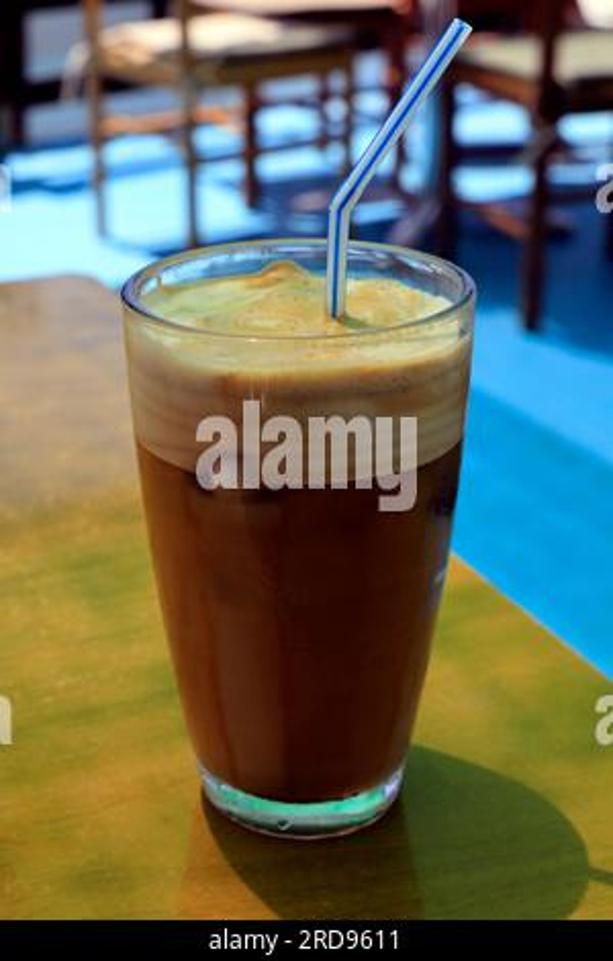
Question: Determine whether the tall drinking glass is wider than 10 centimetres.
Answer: No

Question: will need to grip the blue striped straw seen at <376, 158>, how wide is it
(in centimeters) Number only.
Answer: 0.5

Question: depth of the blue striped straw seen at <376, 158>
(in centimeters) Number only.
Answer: 51.4

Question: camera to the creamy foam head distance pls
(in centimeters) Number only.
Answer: 50.5

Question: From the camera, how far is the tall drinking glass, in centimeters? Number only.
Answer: 51.7

